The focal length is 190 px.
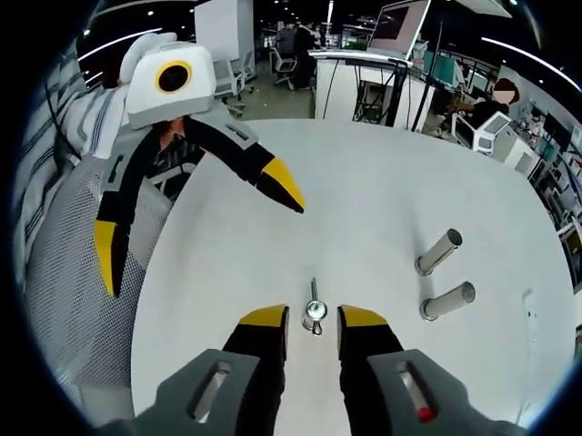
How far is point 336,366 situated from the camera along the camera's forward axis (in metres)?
0.131

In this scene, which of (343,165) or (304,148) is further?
(304,148)

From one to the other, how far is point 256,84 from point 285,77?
0.774m

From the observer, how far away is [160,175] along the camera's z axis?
55.8 centimetres

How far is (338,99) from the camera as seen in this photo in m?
1.483

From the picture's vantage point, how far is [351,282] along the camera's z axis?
180 mm

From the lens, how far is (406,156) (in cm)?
31.9

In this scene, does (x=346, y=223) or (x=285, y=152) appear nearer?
(x=346, y=223)

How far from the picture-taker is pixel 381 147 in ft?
1.089

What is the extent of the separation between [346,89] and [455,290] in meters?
1.796

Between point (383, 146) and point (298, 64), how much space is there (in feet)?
11.549

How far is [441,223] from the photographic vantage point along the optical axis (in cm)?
22.4

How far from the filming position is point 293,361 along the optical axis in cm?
13.5

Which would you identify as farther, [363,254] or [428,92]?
[428,92]

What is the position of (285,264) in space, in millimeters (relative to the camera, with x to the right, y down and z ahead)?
(-16, 43, 192)

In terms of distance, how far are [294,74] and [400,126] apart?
2.481 meters

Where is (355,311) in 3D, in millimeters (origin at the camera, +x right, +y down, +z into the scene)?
(30, 50, 97)
